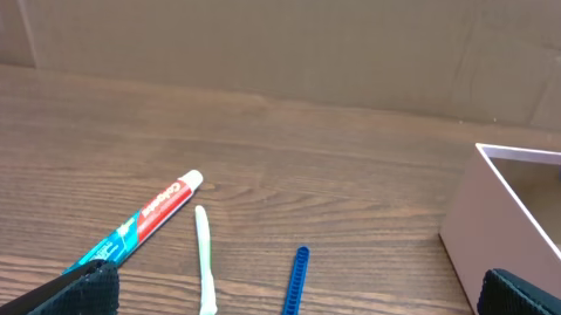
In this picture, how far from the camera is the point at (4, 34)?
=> About 60.8 cm
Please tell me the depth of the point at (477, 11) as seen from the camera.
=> About 52.1 cm
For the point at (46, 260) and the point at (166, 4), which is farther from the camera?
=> The point at (166, 4)
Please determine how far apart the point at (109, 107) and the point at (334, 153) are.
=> About 31.9 cm
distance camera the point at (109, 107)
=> About 53.8 cm
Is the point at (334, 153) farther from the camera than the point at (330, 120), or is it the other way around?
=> The point at (330, 120)
